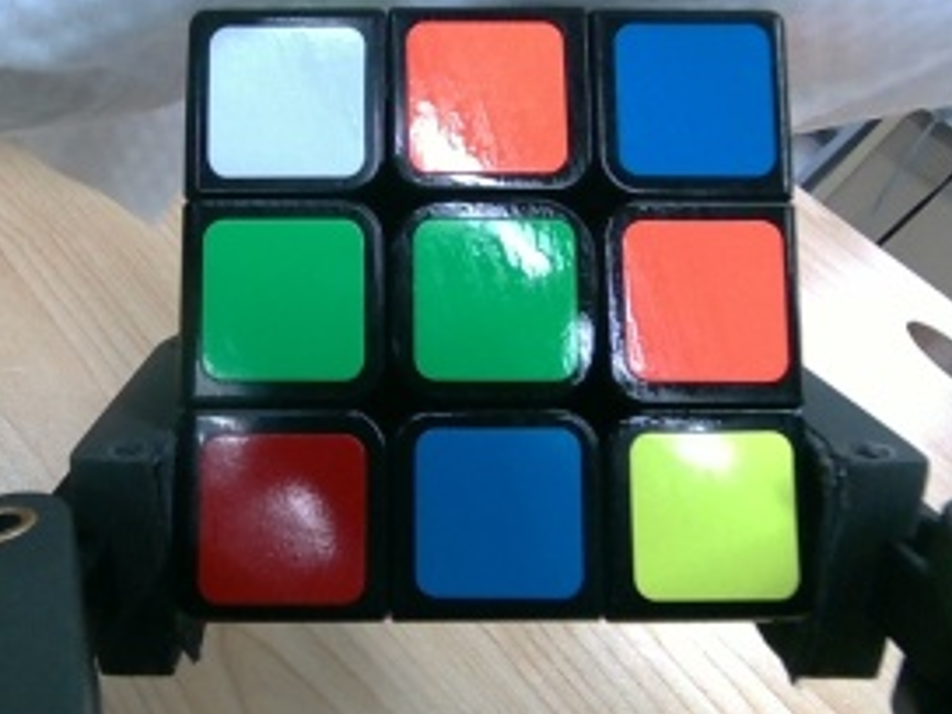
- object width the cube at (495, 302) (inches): 0.6
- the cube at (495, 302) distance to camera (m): 0.074
